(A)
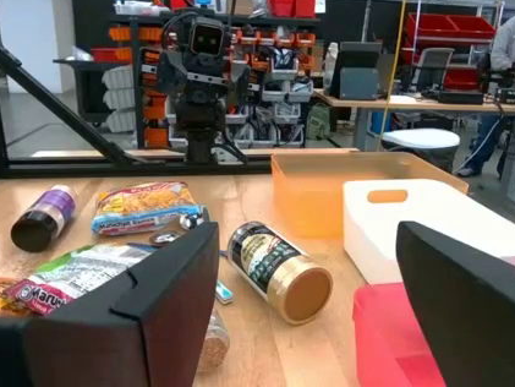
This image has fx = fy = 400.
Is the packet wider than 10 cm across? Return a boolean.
false

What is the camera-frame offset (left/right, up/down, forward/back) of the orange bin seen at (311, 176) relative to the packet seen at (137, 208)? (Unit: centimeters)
right by 24.3 cm; up by 3.7 cm; forward by 17.7 cm

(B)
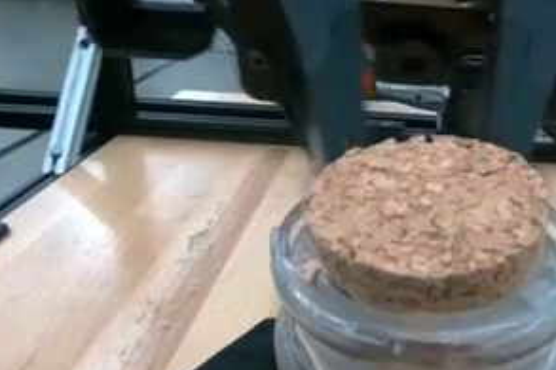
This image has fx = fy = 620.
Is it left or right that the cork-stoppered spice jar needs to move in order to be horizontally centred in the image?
left

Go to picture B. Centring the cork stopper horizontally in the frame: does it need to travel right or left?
left

